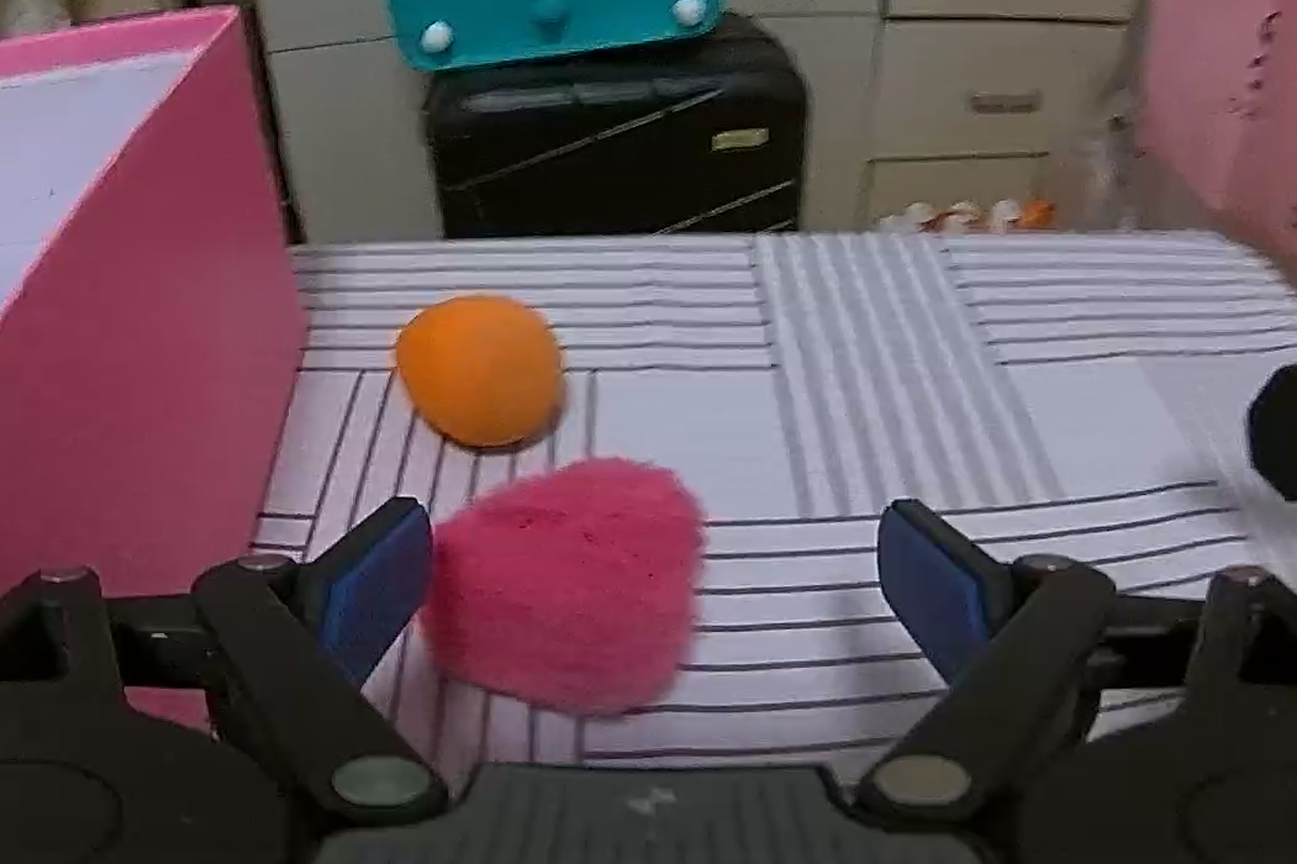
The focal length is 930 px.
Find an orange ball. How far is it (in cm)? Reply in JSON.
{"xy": [480, 372], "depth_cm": 23.6}
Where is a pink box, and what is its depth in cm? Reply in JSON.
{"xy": [63, 328], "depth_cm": 14.2}
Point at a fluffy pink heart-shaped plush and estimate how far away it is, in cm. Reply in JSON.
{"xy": [567, 598], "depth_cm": 17.5}
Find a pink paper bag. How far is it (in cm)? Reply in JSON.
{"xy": [1267, 90], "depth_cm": 69.5}
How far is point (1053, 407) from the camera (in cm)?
26.5
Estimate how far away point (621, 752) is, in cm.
17.8
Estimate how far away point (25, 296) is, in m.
0.129
